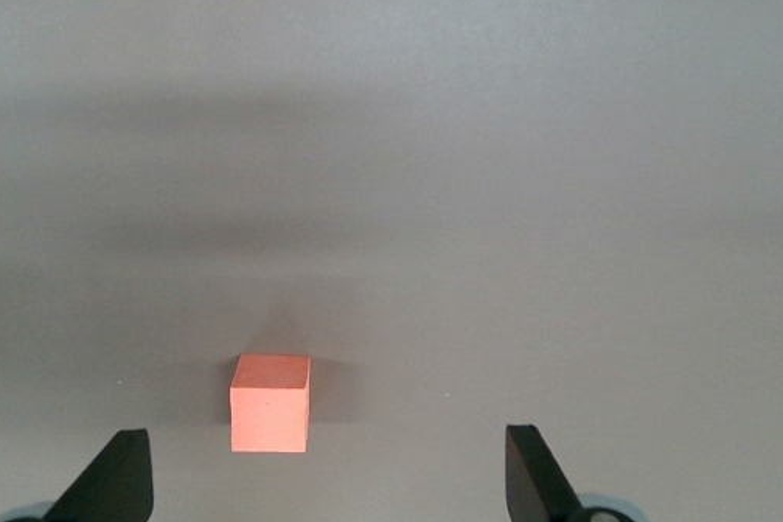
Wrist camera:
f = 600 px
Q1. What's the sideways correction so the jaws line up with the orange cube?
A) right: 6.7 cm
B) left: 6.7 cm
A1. B) left: 6.7 cm

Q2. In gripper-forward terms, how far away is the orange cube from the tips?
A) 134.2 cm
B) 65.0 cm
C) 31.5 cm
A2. C) 31.5 cm

